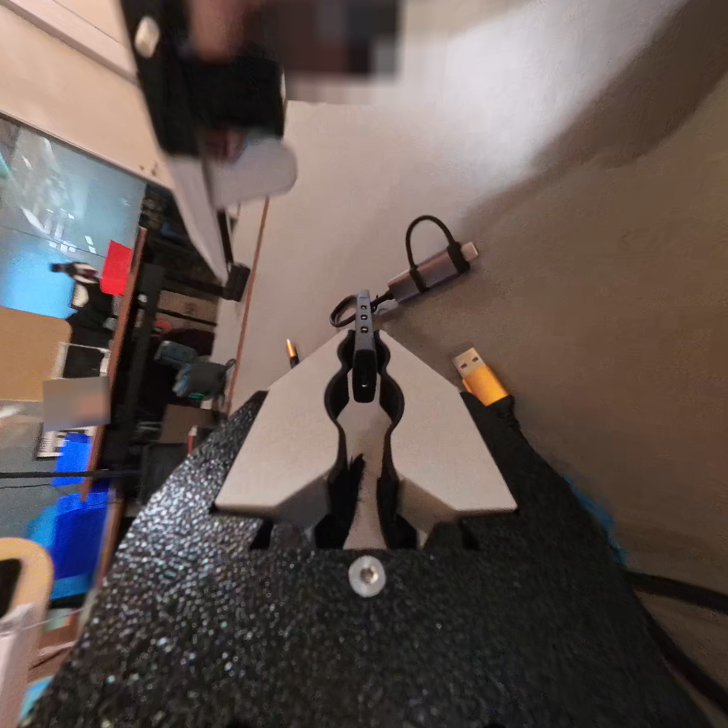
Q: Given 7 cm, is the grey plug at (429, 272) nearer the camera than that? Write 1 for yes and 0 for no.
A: 0
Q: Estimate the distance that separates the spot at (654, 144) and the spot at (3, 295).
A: Estimated: 4135 mm.
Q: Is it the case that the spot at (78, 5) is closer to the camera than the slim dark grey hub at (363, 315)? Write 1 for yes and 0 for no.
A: 0
